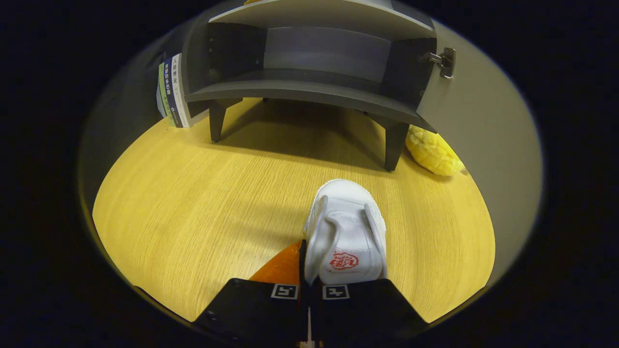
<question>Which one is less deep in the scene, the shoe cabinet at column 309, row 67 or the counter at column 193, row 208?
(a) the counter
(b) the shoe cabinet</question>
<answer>(a) the counter</answer>
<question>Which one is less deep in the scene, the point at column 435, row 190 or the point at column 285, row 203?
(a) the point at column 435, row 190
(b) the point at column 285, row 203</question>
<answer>(b) the point at column 285, row 203</answer>
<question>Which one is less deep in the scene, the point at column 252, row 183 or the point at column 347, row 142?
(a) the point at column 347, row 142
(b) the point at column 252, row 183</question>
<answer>(b) the point at column 252, row 183</answer>
